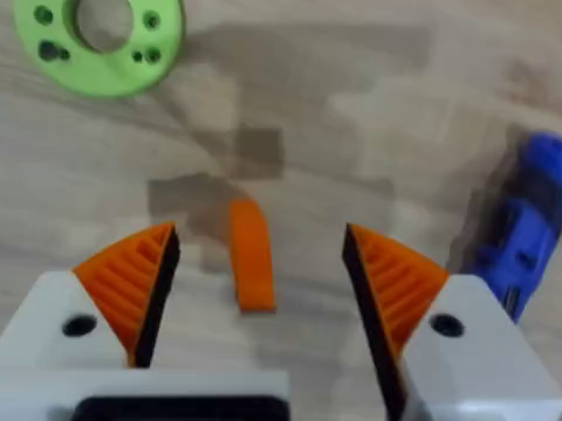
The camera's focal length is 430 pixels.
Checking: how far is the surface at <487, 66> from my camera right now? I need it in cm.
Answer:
29.9 centimeters
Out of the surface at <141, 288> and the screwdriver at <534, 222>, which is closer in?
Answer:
the surface at <141, 288>
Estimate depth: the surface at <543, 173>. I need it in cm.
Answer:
29.8 centimeters
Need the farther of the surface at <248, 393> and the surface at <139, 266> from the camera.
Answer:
the surface at <139, 266>
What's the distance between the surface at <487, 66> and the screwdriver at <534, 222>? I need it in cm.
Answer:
11.3 centimeters
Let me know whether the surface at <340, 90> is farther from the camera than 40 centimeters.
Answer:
nope
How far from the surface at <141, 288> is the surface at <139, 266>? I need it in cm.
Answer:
1.1 centimeters
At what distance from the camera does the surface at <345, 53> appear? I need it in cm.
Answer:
27.8 centimeters
